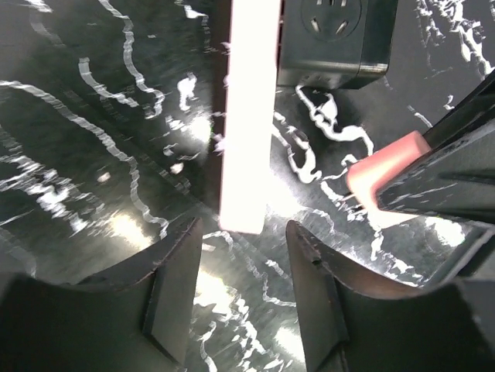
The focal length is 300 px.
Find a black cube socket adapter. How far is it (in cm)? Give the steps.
Position in the image: (336, 42)
Edge pixels: (280, 44), (390, 44)
Size in the image = 390 − 280 = 110 px
Real size ≈ 5.8 cm
Depth = focal length × real size ÷ size in the image = 300 × 5.8 ÷ 110 = 15.8 cm
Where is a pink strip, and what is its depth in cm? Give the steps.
Position in the image: (255, 18)
Edge pixels: (227, 114), (272, 117)
Size in the image = √((272 − 227)² + (117 − 114)²) = 45 px
Real size ≈ 2.6 cm
Depth = focal length × real size ÷ size in the image = 300 × 2.6 ÷ 45 = 17.3 cm
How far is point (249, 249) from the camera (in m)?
0.241
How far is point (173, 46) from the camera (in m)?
0.198
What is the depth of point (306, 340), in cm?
10.2
